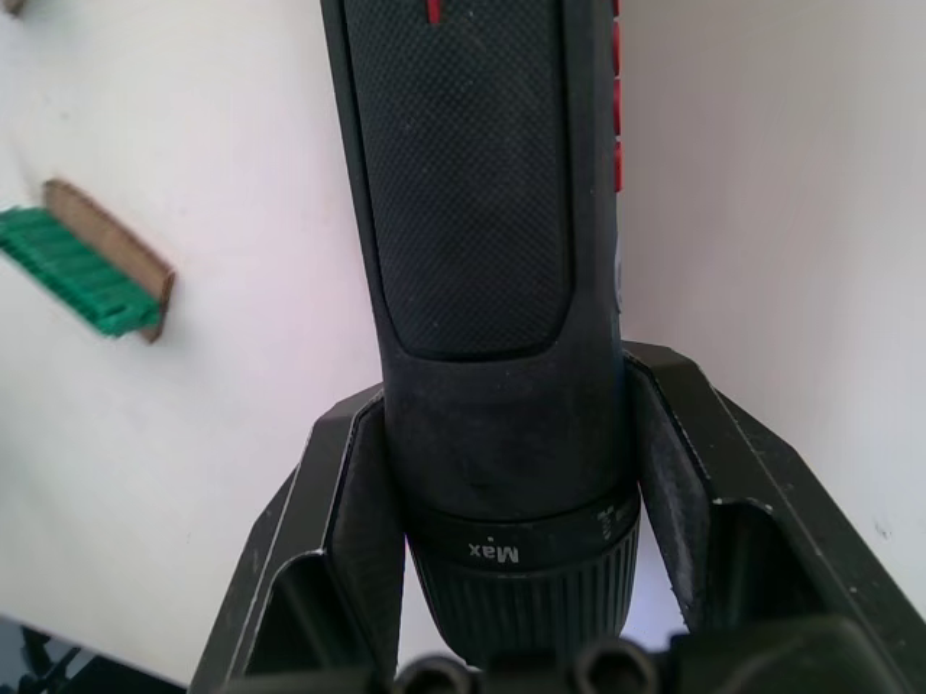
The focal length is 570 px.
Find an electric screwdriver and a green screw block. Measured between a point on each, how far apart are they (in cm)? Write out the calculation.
Electric screwdriver: pixel (478, 101), depth ≈ 6.1 cm
Green screw block: pixel (73, 271), depth ≈ 13.1 cm
Offset across the image ≈ 9.4 cm
Depth offset = 13.1 - 6.1 = 7.0 cm
Total distance = √(offset across the image² + depth offset²) = √(9.4² + 7.0²) = 11.7 cm
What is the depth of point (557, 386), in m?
0.071
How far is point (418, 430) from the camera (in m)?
0.077
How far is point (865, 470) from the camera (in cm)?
9.3
